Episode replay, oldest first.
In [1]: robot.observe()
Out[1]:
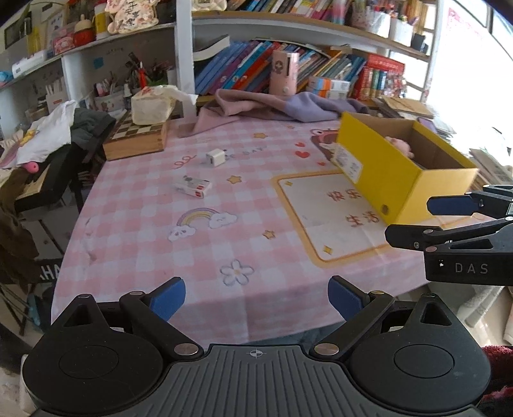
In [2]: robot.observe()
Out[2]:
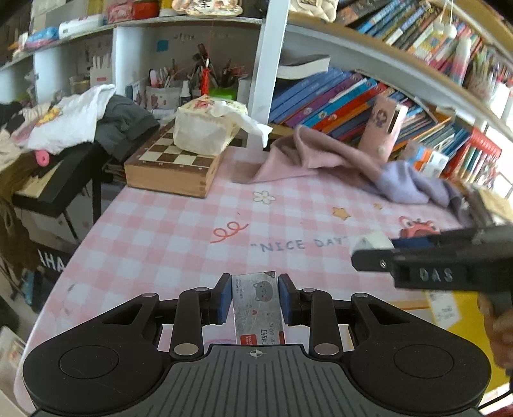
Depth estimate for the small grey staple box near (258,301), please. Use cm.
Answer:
12.0 centimetres.
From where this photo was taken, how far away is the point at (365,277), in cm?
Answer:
31.5 centimetres.
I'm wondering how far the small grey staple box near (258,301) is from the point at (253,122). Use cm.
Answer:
28.6 centimetres.
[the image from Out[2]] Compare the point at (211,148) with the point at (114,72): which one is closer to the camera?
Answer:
The point at (211,148).
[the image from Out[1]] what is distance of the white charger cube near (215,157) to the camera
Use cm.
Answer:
44.5 centimetres.
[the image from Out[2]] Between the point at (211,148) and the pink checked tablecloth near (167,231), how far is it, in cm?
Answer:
15.5 centimetres.
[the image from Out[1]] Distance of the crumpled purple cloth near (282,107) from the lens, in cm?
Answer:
62.0 centimetres.
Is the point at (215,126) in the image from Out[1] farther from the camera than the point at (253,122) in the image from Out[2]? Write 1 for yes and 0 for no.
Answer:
1
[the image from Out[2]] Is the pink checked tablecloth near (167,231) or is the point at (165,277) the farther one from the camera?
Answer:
The pink checked tablecloth near (167,231).
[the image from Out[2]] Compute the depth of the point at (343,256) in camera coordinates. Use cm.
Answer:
33.9 centimetres.
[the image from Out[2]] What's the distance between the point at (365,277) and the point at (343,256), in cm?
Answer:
4.7 centimetres.
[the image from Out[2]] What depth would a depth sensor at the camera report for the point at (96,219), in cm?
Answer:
57.0 centimetres.
